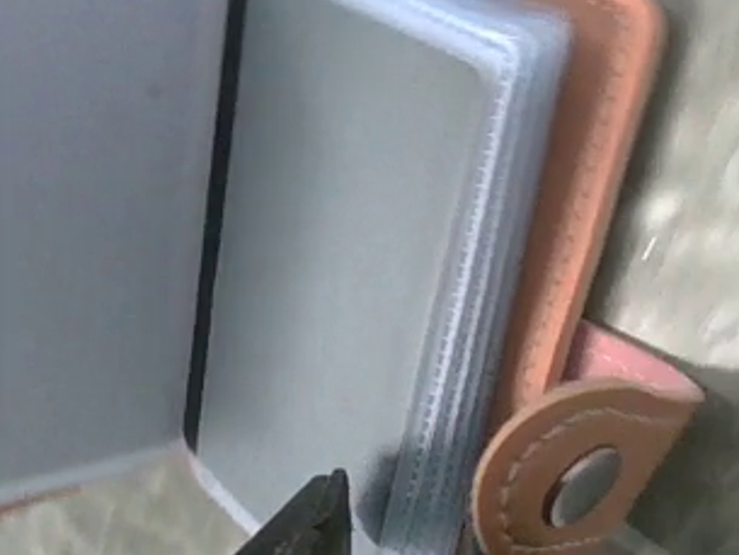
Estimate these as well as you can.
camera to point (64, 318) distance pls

17.1 cm.

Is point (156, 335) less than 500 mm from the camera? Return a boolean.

True

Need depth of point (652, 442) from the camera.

12.6 cm.

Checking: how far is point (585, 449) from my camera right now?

12.4 cm.

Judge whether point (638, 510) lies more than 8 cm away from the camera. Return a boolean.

True

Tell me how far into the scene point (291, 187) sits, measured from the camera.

16.0 cm.

